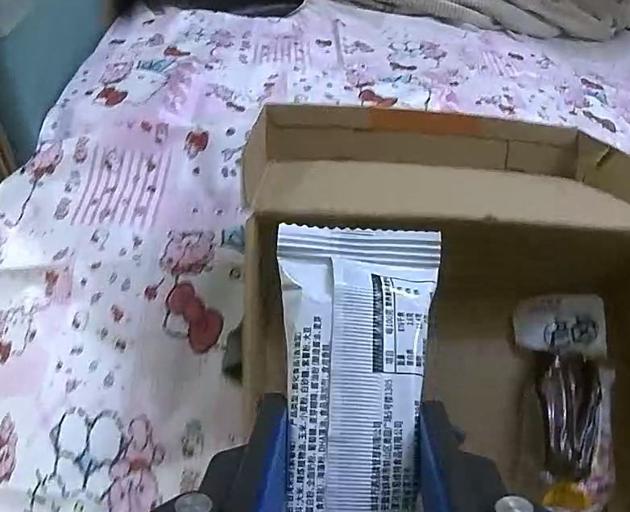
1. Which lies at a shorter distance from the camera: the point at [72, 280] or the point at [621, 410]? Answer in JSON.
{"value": "point at [621, 410]"}
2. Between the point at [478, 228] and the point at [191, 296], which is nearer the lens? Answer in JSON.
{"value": "point at [478, 228]"}
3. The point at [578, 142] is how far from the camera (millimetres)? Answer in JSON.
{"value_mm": 410}
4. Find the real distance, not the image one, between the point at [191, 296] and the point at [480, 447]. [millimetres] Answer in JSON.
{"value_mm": 237}
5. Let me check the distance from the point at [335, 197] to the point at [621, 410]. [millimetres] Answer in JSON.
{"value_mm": 256}
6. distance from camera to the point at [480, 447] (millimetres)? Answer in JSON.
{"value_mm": 291}
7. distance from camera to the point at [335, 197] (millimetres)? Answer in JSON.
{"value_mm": 274}
